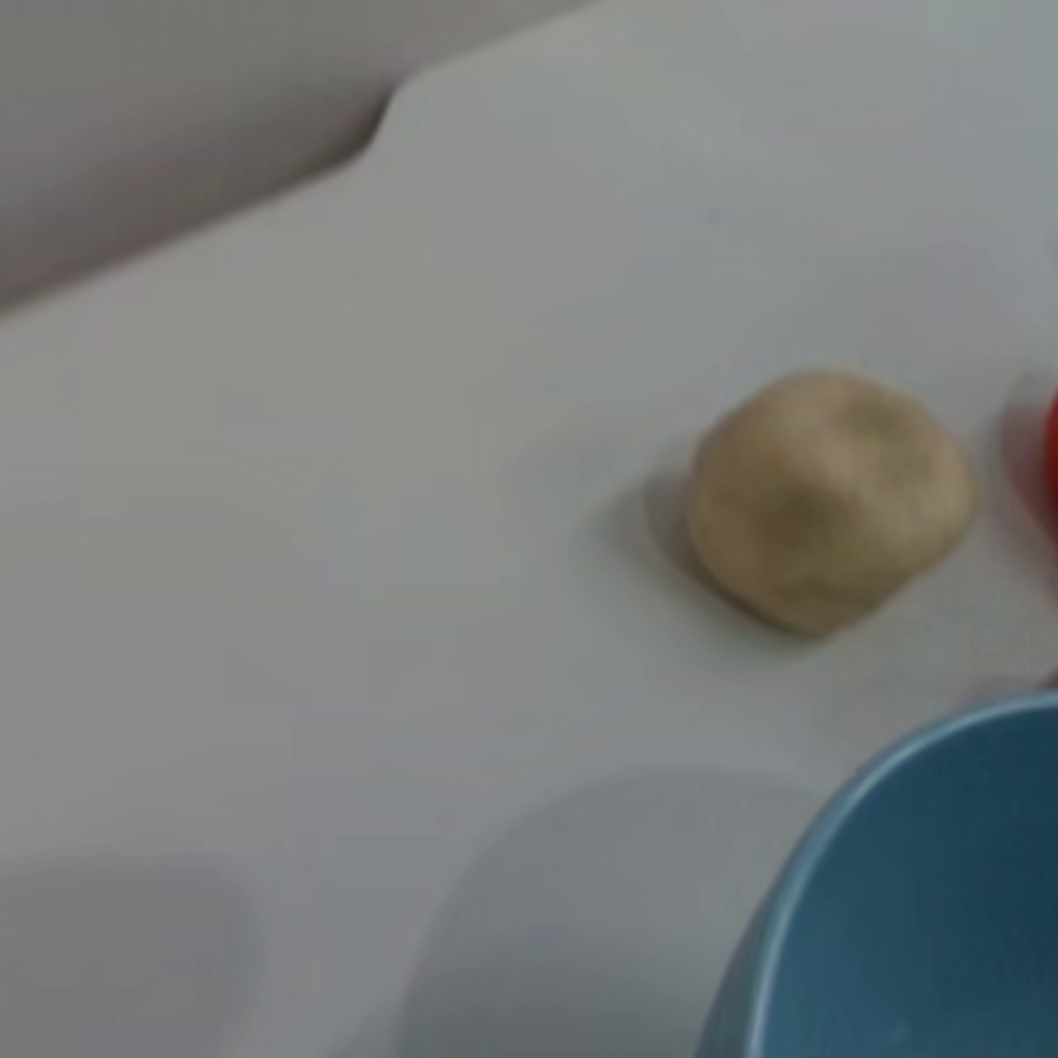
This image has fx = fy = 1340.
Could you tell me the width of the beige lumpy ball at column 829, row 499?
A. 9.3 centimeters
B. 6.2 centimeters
B
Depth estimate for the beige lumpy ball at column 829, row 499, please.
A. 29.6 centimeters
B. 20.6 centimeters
A
